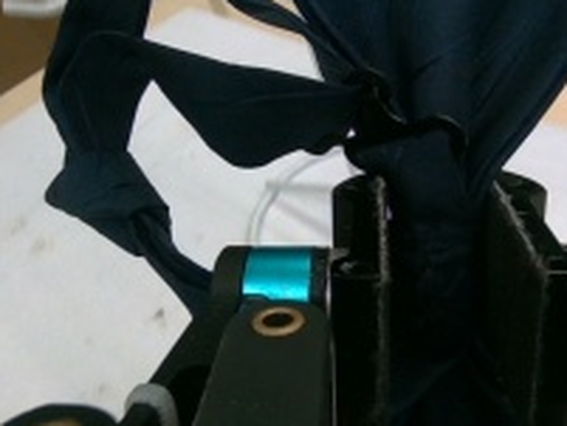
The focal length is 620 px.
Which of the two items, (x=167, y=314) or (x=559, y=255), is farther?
(x=167, y=314)

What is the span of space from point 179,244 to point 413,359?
0.314 m

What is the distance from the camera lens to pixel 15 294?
1.374ft

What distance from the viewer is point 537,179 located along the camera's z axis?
13.88 inches

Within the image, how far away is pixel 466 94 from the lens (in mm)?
99

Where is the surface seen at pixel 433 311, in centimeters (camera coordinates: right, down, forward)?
(2.5, 1.7, 10.2)

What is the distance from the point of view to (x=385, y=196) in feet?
0.315

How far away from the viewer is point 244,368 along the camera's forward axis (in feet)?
0.207

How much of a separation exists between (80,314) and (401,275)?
1.065 ft

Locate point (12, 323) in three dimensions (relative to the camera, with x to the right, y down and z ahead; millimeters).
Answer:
(-162, 67, 401)

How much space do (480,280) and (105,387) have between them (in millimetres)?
286

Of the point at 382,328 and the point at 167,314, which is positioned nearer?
the point at 382,328

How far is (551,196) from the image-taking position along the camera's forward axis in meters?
0.341

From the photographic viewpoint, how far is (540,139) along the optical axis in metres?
0.373

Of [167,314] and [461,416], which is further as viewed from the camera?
[167,314]

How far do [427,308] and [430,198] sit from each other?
0.063 ft

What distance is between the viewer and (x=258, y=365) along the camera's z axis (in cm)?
6.3
